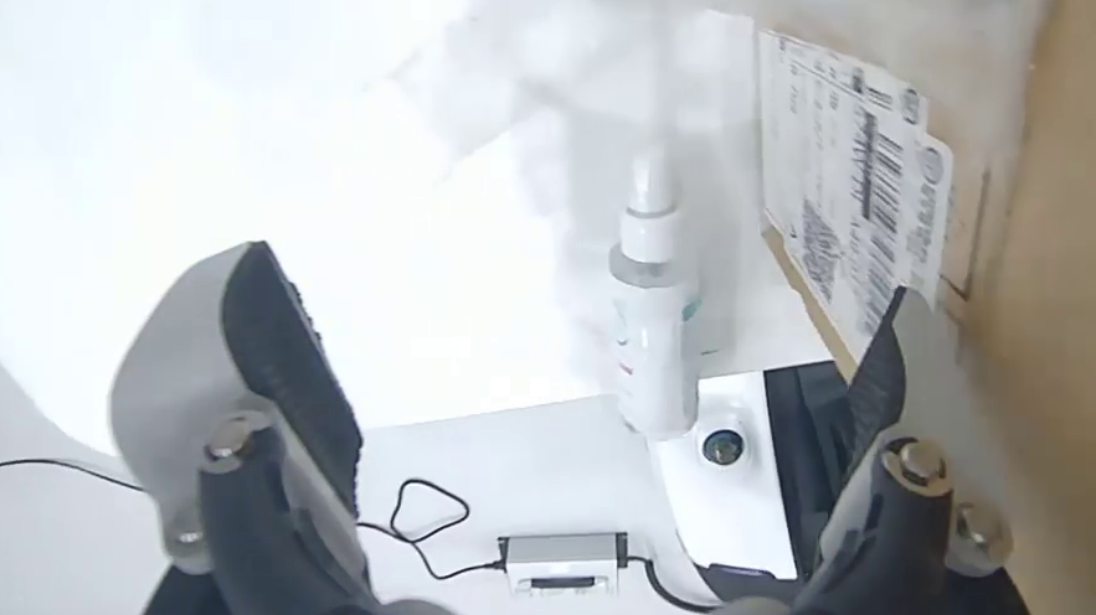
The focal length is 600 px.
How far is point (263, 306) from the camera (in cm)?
10.3
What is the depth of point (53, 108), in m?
0.23
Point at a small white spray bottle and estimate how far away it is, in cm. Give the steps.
Pixel: (652, 337)
Edges: (610, 296), (698, 290)
Span in the image = √((698 − 610)² + (296 − 290)²) = 88 px
Actual span ≈ 3.7 cm
Distance = focal length × actual span / span in the image = 600 × 3.7 / 88 = 25.2 cm
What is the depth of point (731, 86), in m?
0.24
